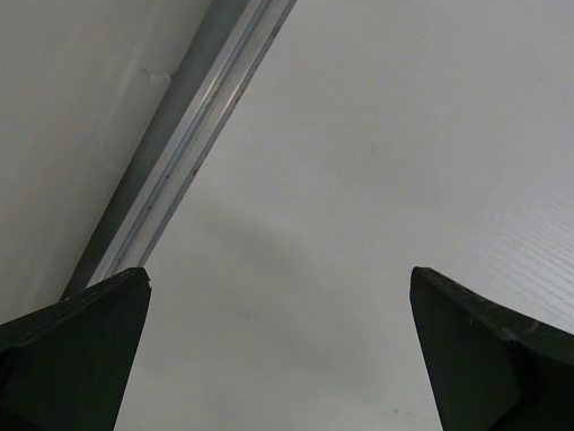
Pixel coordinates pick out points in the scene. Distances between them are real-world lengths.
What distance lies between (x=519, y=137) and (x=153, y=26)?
0.28 m

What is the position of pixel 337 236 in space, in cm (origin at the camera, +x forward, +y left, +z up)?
(29.0, -3.3, -1.4)

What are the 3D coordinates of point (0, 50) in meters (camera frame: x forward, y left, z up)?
(0.253, 0.162, 0.094)

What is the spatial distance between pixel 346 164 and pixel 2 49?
21.4 centimetres

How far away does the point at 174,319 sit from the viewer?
1.028ft

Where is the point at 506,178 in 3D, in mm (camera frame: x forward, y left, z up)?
(266, -134, 22)

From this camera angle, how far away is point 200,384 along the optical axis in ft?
0.99

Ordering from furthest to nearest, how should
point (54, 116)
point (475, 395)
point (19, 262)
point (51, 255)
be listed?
1. point (51, 255)
2. point (19, 262)
3. point (54, 116)
4. point (475, 395)

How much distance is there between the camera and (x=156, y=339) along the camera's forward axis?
31.5 cm

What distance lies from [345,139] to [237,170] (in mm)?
79

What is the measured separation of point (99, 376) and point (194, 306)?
0.651ft

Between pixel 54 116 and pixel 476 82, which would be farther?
pixel 54 116

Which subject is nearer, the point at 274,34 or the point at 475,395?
the point at 475,395

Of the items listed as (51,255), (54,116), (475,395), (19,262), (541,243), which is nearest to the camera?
(475,395)

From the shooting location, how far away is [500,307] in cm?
10.2

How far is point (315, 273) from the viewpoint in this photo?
290mm

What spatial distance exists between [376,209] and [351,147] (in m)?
0.04

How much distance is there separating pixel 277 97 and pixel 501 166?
154 millimetres

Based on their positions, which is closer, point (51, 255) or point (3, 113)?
point (3, 113)

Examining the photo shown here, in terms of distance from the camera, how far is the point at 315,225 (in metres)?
0.29

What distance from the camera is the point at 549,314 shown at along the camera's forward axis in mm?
250

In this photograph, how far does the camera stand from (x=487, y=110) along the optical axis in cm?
27.4

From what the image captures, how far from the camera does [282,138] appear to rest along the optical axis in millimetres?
309
